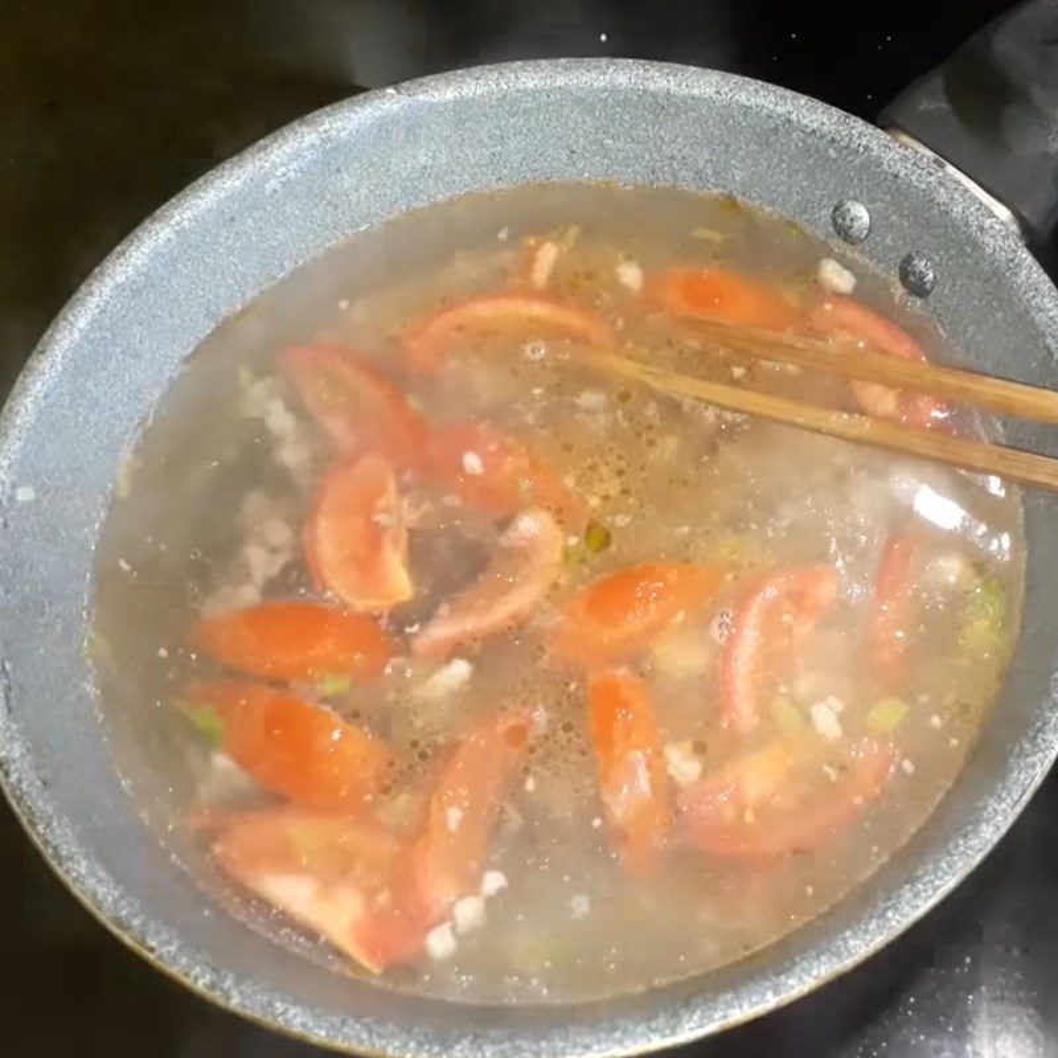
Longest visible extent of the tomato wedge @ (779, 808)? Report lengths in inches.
~2.1 in.
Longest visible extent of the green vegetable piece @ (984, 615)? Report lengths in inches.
~0.8 in.
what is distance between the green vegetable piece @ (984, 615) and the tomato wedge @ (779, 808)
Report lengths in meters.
~0.076 m.
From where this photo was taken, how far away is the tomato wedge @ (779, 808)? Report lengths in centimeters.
~53.4 cm.
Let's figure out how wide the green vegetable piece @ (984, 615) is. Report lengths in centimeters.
~1.1 cm.
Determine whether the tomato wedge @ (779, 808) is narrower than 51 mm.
Yes.
